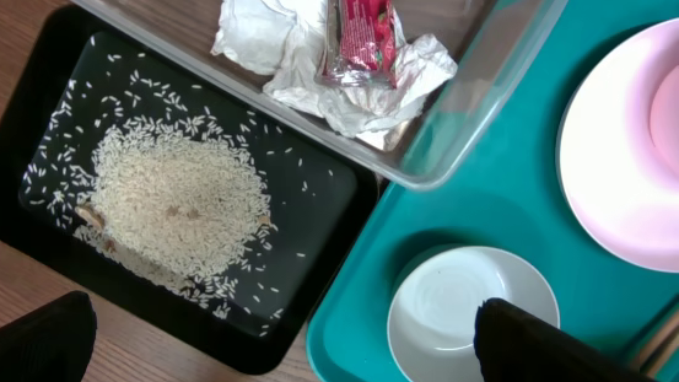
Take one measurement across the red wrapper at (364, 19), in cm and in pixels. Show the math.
Physical size ≈ 4.3 cm
Edge pixels: (328, 19), (393, 19)
Apparent size = 393 − 328 = 65 px
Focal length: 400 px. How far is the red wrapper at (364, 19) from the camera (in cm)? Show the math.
Depth = focal length × physical size / apparent size = 400 × 4.3 / 65 = 26.5 cm
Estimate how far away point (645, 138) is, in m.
0.302
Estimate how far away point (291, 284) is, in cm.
33.5
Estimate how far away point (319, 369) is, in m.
0.326
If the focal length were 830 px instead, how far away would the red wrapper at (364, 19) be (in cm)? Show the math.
Depth = focal length × physical size / apparent size = 830 × 4.3 / 65 = 54.9 cm
